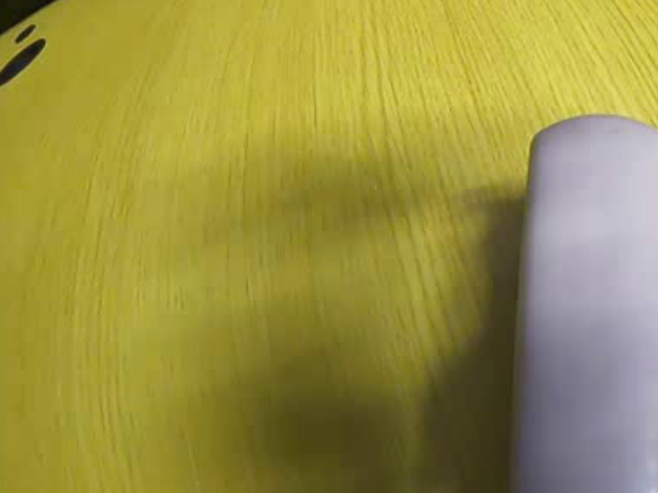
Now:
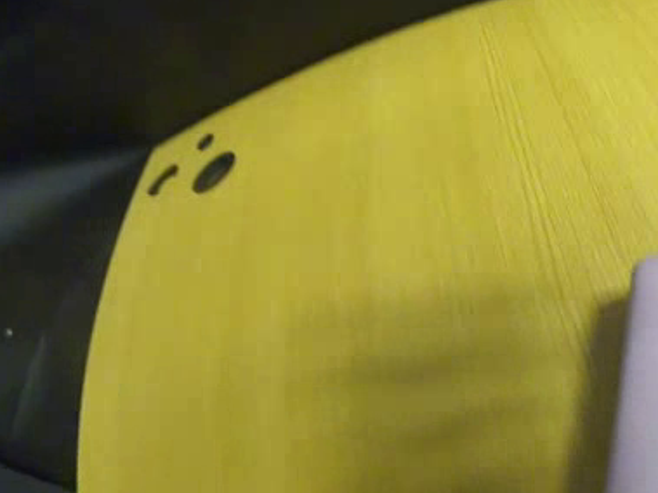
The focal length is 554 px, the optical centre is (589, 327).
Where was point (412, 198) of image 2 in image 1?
[230, 76]
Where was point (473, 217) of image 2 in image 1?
[305, 95]
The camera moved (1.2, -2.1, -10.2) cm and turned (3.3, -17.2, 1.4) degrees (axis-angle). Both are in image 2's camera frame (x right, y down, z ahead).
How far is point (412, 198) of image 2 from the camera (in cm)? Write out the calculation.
Match in image 1: (230, 76)
Lens distortion: too large to triangulate
Depth ≈ 34.8 cm
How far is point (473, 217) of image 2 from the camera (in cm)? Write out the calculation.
Match in image 1: (305, 95)
Lens distortion: too large to triangulate
Depth ≈ 33.2 cm
